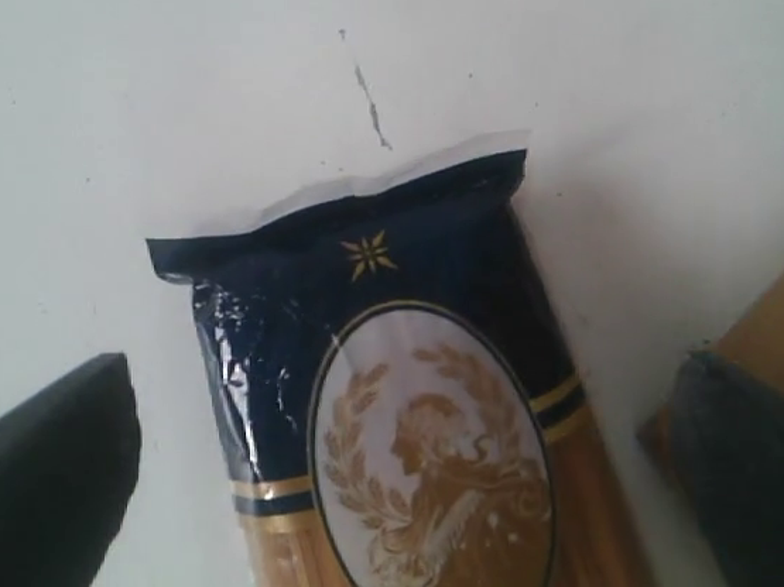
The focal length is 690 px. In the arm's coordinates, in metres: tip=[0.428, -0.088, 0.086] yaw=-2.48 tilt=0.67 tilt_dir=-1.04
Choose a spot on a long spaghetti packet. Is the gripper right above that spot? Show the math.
Long spaghetti packet: pixel (410, 439)
Going straight down, the gripper lands at: (387, 410)
Gap right in the picture ~ 0.005 m
Gap up in the picture ~ -0.006 m
Picture right, in the arm's axes = (cos(yaw), sin(yaw)) = (cos(-2.48), sin(-2.48)) = (-0.789, -0.614)
Picture up, in the arm's axes = (-sin(yaw), cos(yaw)) = (0.614, -0.789)
Move = gap right * picture right + gap up * picture up = 0.005 * (-0.789, -0.614) + (-0.006) * (0.614, -0.789) = (-0.008, 0.002) m
Goal = tip + move = (0.428, -0.088) + (-0.008, 0.002) = (0.420, -0.086) m
Distance to move = sqrt((-0.008)**2 + 0.002**2) = 0.008 m
Lined up (within 0.02 m)? 0.008 < 0.02, so yes
